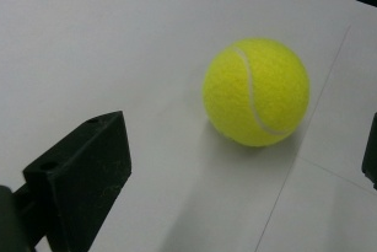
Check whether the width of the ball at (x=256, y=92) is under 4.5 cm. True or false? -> False.
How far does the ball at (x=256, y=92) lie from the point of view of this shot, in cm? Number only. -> 14.0
